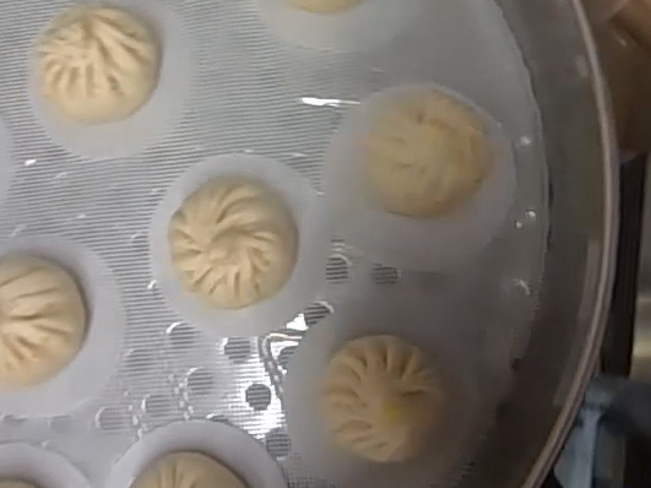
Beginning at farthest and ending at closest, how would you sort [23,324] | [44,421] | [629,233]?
[629,233] → [44,421] → [23,324]

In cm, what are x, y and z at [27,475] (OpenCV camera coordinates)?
(-16.0, 12.4, 36.5)

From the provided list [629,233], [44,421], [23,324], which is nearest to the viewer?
[23,324]

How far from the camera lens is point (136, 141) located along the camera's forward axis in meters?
0.39

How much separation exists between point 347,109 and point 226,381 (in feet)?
0.53

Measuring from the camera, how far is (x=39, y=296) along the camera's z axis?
1.114 feet

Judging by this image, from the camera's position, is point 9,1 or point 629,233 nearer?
point 9,1

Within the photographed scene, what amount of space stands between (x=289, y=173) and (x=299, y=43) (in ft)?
0.25

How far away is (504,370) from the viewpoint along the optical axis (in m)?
0.37

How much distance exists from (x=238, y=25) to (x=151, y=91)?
64 millimetres

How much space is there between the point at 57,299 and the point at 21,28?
174 mm

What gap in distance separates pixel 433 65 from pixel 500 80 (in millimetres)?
36

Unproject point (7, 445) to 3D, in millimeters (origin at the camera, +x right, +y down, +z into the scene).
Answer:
(-174, 111, 371)

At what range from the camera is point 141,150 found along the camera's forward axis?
1.289ft

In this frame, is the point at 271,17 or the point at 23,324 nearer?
the point at 23,324

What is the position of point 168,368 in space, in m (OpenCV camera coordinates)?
(-0.085, 0.067, 0.377)

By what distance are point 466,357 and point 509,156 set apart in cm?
10.7

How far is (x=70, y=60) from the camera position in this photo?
347mm

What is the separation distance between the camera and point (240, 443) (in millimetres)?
372

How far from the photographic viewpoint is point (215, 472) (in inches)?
13.54

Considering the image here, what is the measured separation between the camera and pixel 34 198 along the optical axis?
0.39 metres

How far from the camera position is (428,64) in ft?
1.30
